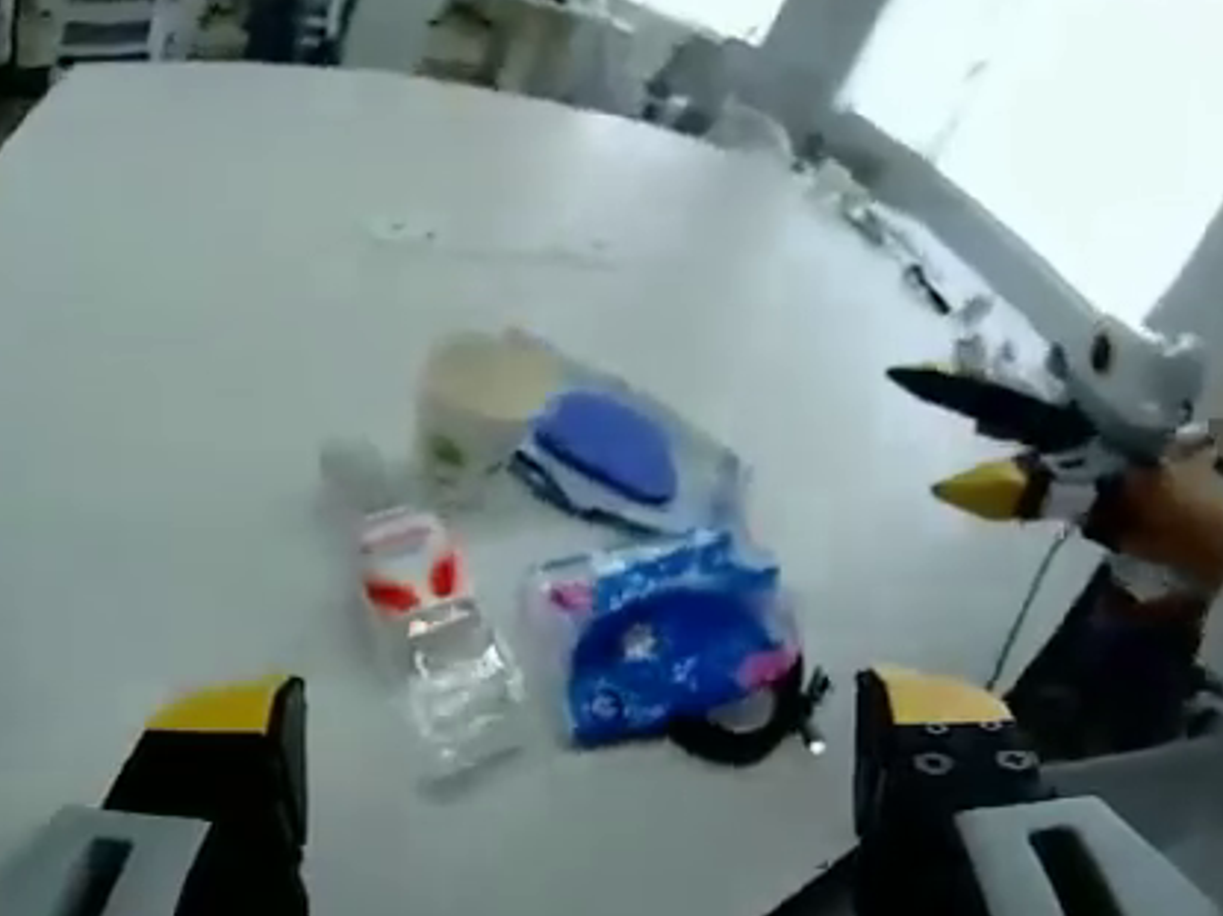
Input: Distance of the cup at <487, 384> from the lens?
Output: Approximately 34.4 cm.
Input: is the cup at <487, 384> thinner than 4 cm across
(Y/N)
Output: N.
